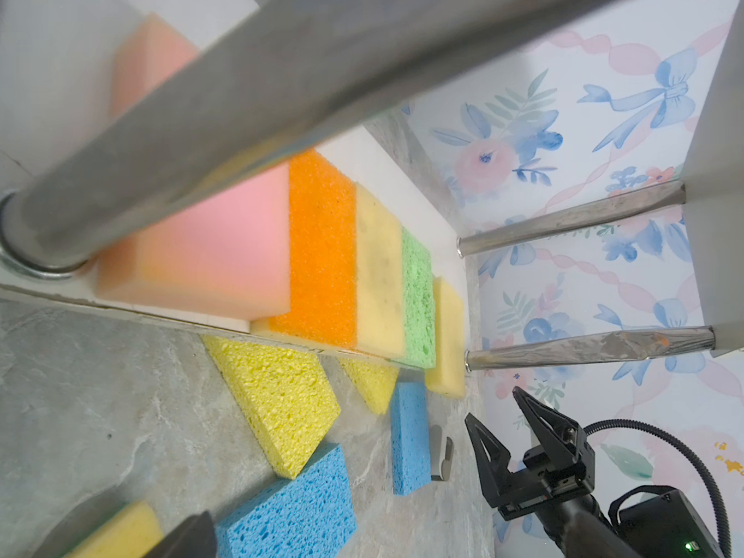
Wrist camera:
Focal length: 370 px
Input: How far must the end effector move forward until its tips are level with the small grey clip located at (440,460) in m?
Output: 0.29 metres
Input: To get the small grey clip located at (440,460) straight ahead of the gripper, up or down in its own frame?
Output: down
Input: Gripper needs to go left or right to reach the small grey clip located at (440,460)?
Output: right
